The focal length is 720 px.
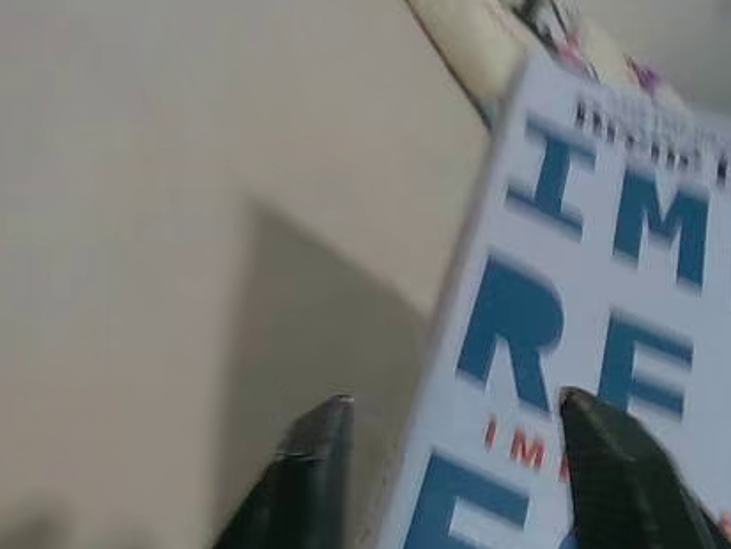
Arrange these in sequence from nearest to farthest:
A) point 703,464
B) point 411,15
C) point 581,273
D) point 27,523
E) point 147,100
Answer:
point 27,523, point 703,464, point 581,273, point 147,100, point 411,15

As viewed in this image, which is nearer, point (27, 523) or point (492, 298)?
point (27, 523)

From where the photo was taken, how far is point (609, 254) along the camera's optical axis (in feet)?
0.700

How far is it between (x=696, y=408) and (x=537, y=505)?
0.058 metres

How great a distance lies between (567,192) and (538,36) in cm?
73.1

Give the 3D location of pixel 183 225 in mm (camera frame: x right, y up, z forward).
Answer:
(-63, 17, 250)

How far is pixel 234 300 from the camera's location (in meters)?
0.238

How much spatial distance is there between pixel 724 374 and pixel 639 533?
0.139 m

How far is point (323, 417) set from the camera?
10.0 centimetres

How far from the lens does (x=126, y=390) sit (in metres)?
0.184

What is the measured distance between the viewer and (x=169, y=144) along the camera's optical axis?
28.3 centimetres

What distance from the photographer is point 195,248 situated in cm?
24.6

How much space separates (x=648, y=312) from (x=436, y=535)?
0.095 meters

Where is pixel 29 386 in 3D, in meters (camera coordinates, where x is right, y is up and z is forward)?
(-0.079, -0.026, 0.167)

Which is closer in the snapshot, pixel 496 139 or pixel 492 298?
pixel 492 298

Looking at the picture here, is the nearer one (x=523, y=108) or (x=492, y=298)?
(x=492, y=298)

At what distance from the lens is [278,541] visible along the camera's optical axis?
0.249ft

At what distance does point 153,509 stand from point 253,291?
3.89 inches

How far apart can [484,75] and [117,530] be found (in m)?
0.622

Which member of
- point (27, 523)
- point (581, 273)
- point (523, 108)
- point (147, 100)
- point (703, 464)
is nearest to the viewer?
point (27, 523)

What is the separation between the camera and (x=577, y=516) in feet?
0.306

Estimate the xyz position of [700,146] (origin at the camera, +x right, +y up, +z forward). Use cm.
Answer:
(11.4, 4.3, 24.8)

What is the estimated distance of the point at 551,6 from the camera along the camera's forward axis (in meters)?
0.950
